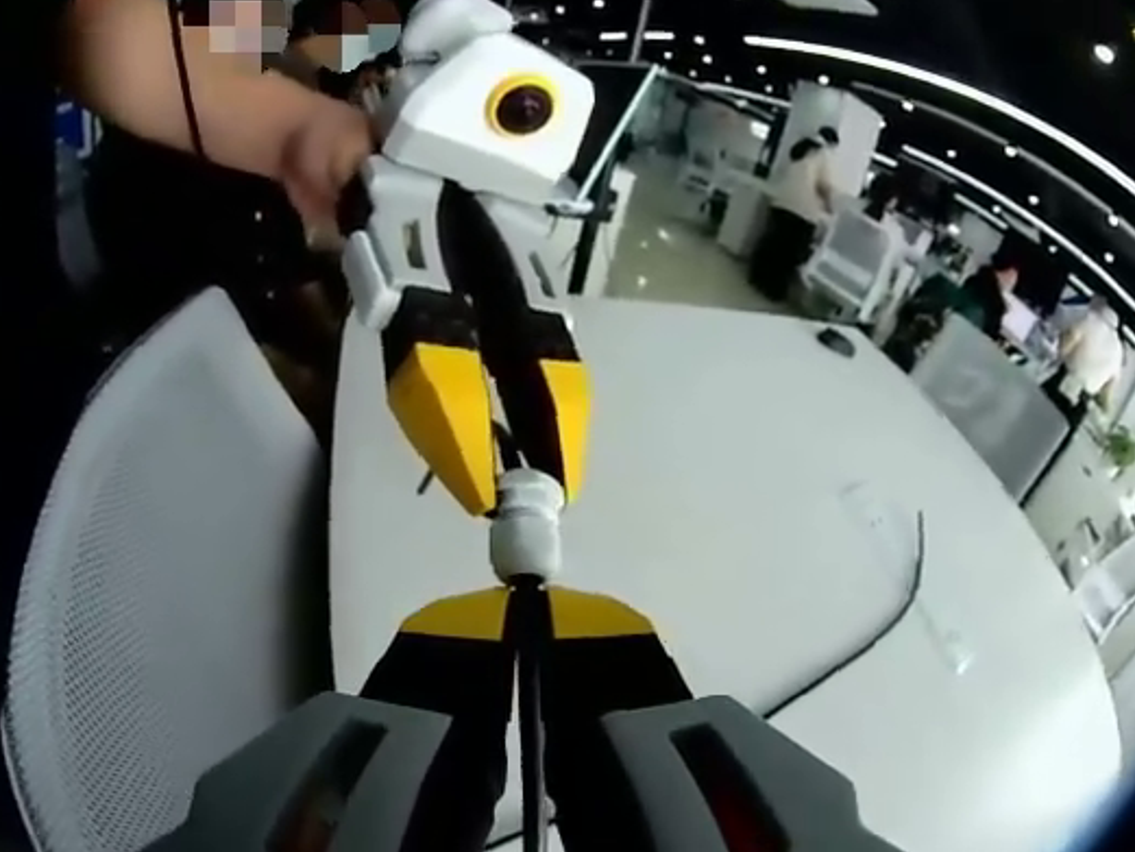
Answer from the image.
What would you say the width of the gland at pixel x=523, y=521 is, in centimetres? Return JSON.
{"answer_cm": 1.8}
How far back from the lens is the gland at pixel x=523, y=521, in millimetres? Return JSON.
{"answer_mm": 118}
